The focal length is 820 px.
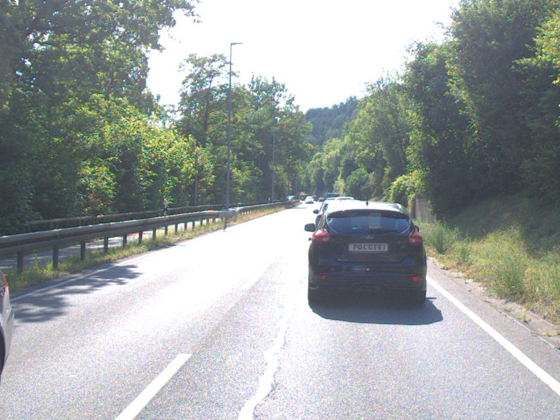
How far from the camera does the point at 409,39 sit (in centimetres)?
3541

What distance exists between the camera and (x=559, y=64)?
59.6 feet

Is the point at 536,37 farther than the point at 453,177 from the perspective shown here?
No

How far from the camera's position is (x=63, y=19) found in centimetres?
2778

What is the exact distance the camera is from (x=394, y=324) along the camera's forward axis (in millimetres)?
9995

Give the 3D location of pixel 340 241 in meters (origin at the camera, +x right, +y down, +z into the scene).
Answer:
(0.85, 0.42, 11.63)

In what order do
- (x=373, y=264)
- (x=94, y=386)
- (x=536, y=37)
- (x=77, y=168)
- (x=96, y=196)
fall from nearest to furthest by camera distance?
(x=94, y=386)
(x=373, y=264)
(x=536, y=37)
(x=77, y=168)
(x=96, y=196)

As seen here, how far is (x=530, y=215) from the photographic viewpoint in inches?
933

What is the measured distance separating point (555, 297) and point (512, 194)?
65.8 ft

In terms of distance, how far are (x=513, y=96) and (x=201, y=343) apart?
56.3ft

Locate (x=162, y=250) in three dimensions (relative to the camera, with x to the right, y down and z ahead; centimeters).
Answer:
(-340, 111, 2440)

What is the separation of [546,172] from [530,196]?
545 cm

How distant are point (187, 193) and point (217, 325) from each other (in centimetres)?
4403

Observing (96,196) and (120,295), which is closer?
(120,295)

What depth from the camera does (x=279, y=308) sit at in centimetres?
1154

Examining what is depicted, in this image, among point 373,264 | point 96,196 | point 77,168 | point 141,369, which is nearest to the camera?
point 141,369

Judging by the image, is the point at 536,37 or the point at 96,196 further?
the point at 96,196

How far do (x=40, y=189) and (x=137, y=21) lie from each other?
283 inches

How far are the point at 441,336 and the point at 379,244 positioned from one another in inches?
99.3

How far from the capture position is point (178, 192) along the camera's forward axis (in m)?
49.6

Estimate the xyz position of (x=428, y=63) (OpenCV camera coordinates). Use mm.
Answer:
(6363, -6010, 34895)

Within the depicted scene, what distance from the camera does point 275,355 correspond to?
821 cm

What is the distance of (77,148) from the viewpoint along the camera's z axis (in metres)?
32.7
